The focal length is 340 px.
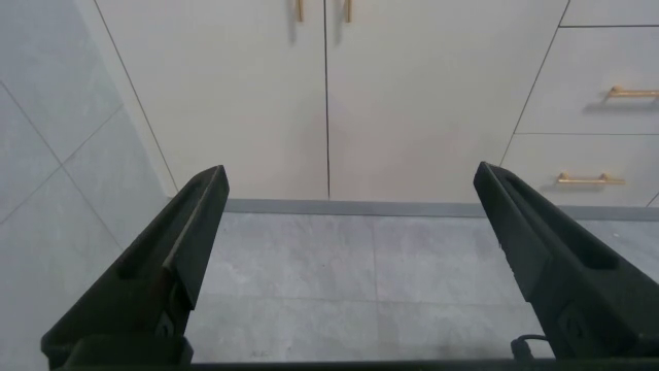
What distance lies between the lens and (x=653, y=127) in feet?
2.51

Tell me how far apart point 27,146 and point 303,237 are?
0.65 m

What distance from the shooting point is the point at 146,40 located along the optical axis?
25.30 inches

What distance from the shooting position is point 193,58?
0.67 meters

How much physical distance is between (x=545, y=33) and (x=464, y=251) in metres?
0.57

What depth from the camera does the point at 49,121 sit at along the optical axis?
1.808 feet

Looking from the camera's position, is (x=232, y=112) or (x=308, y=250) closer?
(x=232, y=112)

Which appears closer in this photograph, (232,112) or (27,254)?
(27,254)

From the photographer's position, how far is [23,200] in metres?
0.51

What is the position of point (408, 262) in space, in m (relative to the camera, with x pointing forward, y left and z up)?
(0.927, -0.220, -0.198)

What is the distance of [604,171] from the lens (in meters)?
0.86

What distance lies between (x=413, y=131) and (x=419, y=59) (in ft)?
0.56

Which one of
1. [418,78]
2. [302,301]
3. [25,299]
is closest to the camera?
[25,299]

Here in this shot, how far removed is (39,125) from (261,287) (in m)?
0.57

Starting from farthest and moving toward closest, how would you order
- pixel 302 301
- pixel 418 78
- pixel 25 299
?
pixel 302 301, pixel 418 78, pixel 25 299

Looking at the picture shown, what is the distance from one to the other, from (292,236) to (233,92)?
0.45 meters

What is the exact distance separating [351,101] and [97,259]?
0.61 meters

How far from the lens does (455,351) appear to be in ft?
2.48

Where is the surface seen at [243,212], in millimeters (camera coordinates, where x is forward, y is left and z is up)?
(1053, 263, -70)

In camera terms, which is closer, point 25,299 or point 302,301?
point 25,299

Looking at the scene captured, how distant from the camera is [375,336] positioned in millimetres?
784

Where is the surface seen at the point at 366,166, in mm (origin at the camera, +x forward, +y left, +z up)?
(857, -96, 60)

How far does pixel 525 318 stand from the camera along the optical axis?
31.88 inches
